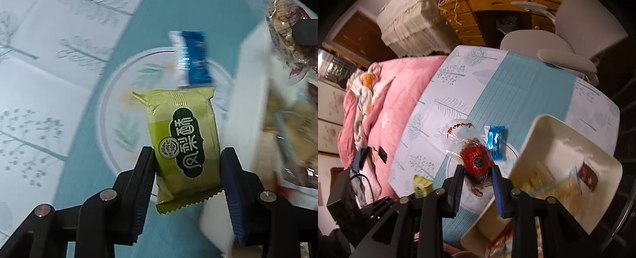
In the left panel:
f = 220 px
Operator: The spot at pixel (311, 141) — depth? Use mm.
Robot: Around 270 millimetres.
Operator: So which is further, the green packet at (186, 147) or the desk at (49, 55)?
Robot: The desk, it's more distant.
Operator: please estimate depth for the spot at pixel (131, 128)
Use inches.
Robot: I'd say 10.6 inches.
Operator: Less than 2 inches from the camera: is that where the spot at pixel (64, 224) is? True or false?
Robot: false
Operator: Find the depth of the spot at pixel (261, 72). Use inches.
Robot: It's roughly 9.1 inches from the lens.
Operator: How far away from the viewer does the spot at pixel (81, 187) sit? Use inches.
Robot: It's about 9.6 inches away.
